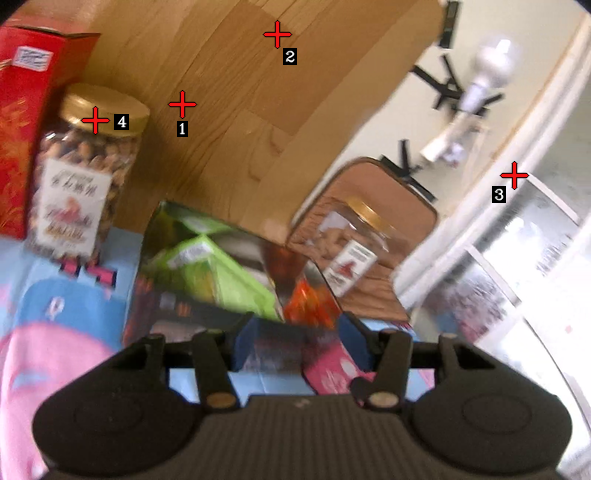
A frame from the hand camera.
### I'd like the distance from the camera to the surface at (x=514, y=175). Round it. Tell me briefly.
About 0.54 m from the camera.

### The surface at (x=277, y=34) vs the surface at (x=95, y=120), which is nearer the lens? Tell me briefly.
The surface at (x=95, y=120).

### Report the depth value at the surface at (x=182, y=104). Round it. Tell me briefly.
0.27 m or so.

